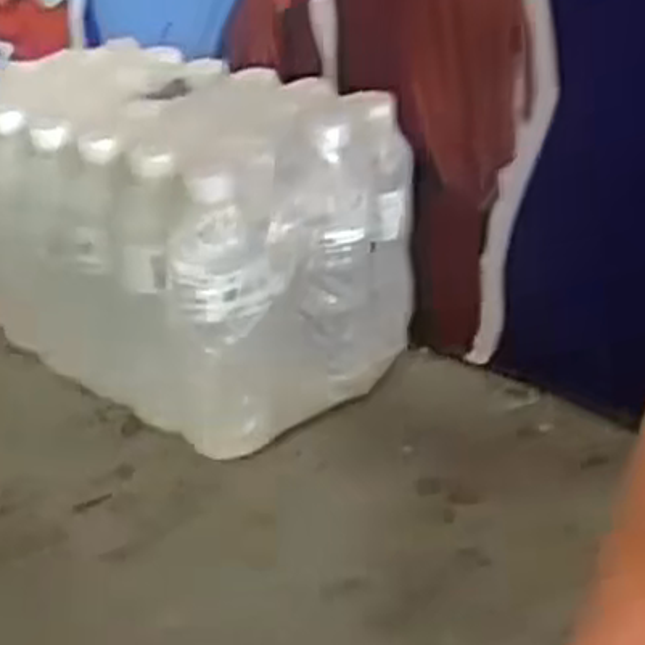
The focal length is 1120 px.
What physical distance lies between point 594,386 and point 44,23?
70.4 cm

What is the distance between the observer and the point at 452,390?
2.981 ft

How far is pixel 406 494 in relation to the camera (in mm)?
786

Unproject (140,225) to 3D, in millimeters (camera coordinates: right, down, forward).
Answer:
(-128, -68, 787)

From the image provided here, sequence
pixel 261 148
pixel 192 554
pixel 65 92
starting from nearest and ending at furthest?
pixel 192 554, pixel 261 148, pixel 65 92

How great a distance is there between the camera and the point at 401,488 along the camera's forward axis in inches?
31.14

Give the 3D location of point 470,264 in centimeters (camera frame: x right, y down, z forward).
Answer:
(11.6, -4.5, 91.6)

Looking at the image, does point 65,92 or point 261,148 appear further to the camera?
point 65,92

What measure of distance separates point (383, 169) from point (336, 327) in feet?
0.399

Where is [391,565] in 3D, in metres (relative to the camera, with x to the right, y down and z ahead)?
(0.044, 0.156, 0.725)

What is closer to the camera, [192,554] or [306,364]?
[192,554]

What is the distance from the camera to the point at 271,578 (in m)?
0.711

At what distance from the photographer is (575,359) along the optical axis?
91.7cm

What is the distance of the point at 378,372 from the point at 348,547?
207 mm

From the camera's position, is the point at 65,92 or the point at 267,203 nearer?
the point at 267,203

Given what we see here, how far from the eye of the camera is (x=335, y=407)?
87.0 cm

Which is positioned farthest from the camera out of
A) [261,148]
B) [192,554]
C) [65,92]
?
[65,92]

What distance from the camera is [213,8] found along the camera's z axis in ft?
3.735

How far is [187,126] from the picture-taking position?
81.9 centimetres

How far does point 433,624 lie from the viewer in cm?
67.6

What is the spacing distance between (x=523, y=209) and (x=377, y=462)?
21.6 cm

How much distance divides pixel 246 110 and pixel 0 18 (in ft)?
1.747

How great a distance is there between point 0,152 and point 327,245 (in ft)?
0.924
